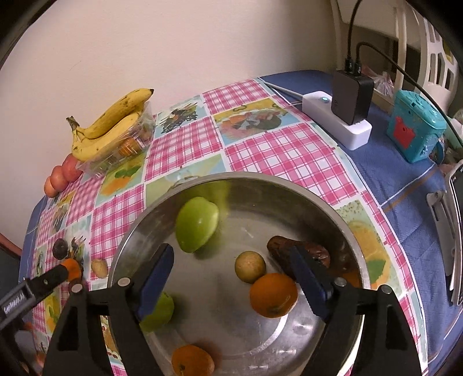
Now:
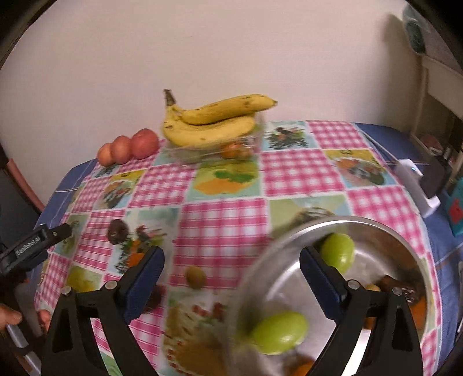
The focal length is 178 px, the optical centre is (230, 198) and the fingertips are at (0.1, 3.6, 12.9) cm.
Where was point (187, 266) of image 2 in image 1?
[97, 261]
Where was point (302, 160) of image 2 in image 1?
[186, 133]
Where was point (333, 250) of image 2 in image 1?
[188, 216]
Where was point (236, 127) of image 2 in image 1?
[119, 129]
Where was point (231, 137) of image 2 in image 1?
[117, 138]
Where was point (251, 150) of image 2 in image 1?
[139, 142]
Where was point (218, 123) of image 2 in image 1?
[111, 129]
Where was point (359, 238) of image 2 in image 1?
[235, 197]
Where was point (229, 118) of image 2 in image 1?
[119, 121]
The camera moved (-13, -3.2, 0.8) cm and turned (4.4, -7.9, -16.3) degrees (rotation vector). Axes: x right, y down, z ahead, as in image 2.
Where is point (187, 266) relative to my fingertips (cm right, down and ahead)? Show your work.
In image 1: (97, 261)
Lens distortion: too large to triangulate
Depth by eye: about 20.4 cm
Right of the camera: about -5.3 cm
Down from the camera: about 8.4 cm
Offset = (right, down, depth) - fingertips = (-5.3, 8.4, 20.4) - (0.1, 3.6, 12.9) = (-5.4, 4.8, 7.5) cm
Between the fingers? no
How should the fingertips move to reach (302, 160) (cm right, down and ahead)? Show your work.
In image 1: (186, 133)
Lens distortion: too large to triangulate
Depth by eye: about 28.8 cm
Right of the camera: about 12.6 cm
Down from the camera: about -6.8 cm
Offset = (right, down, depth) - fingertips = (12.6, -6.8, 28.8) - (0.1, 3.6, 12.9) = (12.5, -10.4, 15.9) cm
Between the fingers? no
